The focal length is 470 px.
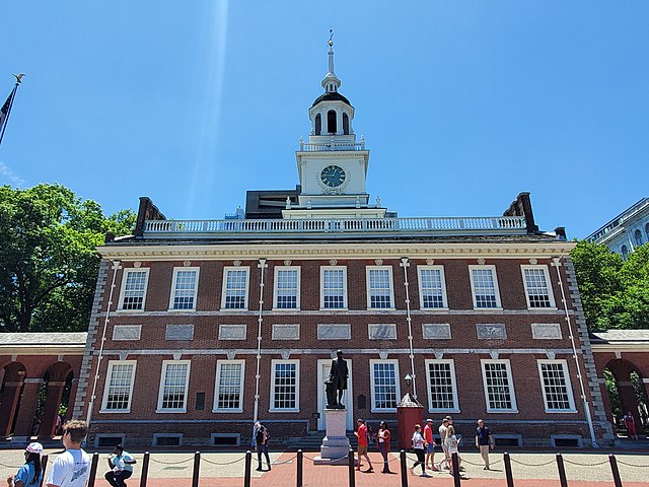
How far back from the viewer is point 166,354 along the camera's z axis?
69.5 ft

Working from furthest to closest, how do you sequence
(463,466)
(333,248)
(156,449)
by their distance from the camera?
(333,248) → (156,449) → (463,466)

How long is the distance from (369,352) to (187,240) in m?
10.8

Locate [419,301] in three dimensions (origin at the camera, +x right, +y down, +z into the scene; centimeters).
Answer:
(444, 273, 2188)

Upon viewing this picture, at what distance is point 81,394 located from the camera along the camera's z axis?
20703 millimetres

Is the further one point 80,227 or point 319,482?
point 80,227

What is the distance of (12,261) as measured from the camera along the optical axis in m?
28.6

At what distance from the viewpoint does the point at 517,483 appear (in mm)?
12195

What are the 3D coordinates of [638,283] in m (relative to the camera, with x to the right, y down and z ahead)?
(22.19, 2.83, 33.06)

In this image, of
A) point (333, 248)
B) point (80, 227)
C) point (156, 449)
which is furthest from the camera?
point (80, 227)

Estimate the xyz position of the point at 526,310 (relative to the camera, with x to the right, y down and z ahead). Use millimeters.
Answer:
(9343, 3114, 21594)

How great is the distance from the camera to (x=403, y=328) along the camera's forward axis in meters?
21.4

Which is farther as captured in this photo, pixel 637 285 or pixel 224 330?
pixel 637 285

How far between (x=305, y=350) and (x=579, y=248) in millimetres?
27021

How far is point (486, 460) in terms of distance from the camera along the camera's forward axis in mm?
14312

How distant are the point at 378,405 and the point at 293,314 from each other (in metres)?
5.52

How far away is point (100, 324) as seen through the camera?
2186cm

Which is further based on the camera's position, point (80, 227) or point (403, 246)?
point (80, 227)

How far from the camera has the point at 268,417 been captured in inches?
792

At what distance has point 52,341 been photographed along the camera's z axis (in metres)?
22.8

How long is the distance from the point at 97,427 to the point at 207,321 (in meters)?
6.30

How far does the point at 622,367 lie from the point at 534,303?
681 cm

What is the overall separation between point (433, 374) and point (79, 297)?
24.8m
